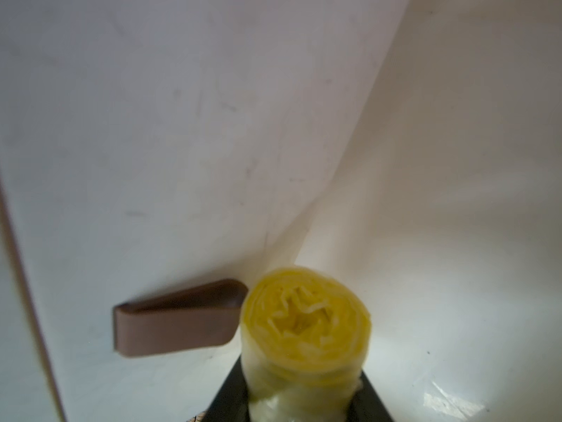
Of the spot at (138, 288) and the spot at (212, 39), the more distant from the viewpoint is the spot at (138, 288).
The spot at (109, 377) is at a depth of 8.0 centimetres.
From the lens, the spot at (129, 320) is about 6.6 centimetres away.
The depth of the spot at (57, 389) is 6.8 centimetres.
Going straight from the spot at (138, 288) to the spot at (175, 273) covers 1.0 centimetres.
Along the camera's viewing axis, the spot at (22, 349) is 5.5 centimetres out.
